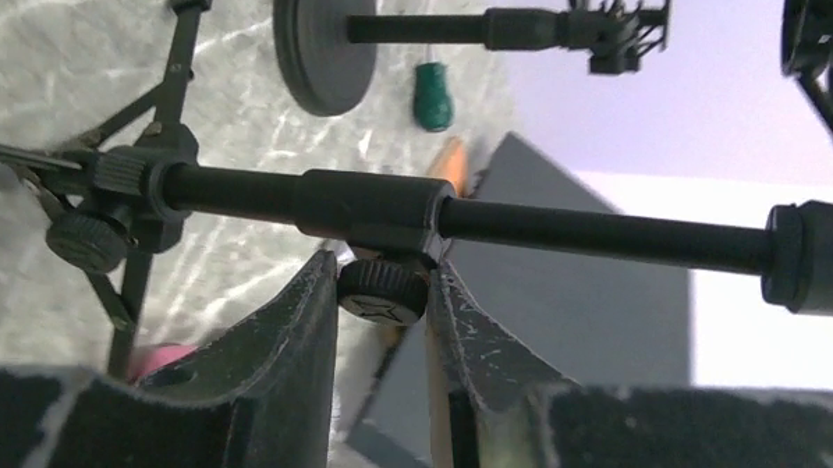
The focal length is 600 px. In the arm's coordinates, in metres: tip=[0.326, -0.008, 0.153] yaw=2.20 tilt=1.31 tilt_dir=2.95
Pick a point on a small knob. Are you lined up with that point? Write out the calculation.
Small knob: pixel (89, 244)
Going straight down, the gripper lands at: (386, 266)
Gap right in the image ≈ -0.005 m
Gap up in the image ≈ -0.001 m
Image right, in the arm's axes = (cos(yaw), sin(yaw)) = (cos(2.20), sin(2.20)) = (-0.589, 0.808)
Image up, in the arm's axes = (-sin(yaw), cos(yaw)) = (-0.808, -0.589)
Move = gap right × image right + gap up × image up = -0.005 × (-0.589, 0.808) + (-0.001) × (-0.808, -0.589) = (0.004, -0.003) m
Goal = tip + move = (0.326, -0.008) + (0.004, -0.003) = (0.330, -0.011) m
Length of the move = √(0.004² + (-0.003)²) = 0.005 m
Lined up (within 0.02 m)? 0.005 < 0.02, so yes
